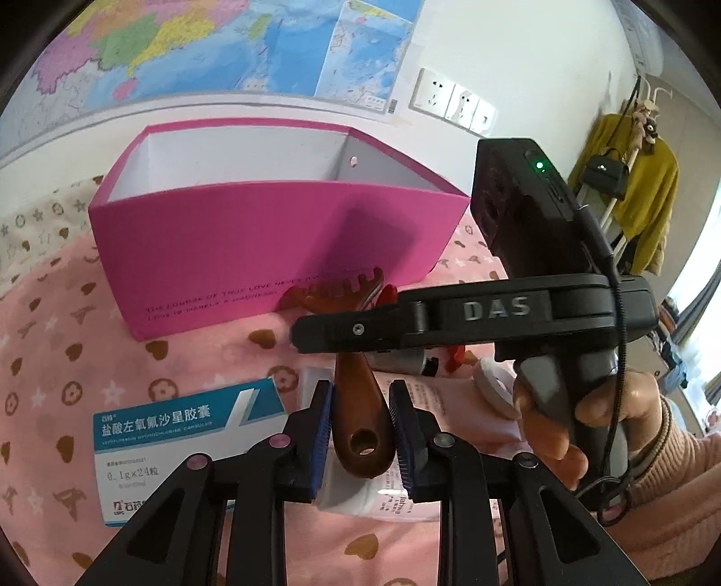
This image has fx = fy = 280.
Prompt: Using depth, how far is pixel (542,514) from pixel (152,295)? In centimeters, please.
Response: About 20.2 cm.

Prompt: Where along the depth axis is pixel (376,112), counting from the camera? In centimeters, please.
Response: About 37.0 cm.

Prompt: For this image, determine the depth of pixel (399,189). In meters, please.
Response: About 0.178 m.

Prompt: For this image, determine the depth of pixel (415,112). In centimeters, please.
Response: About 39.5 cm.

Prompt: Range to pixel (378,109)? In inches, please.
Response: About 14.4 in.

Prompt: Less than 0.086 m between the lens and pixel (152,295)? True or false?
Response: False.

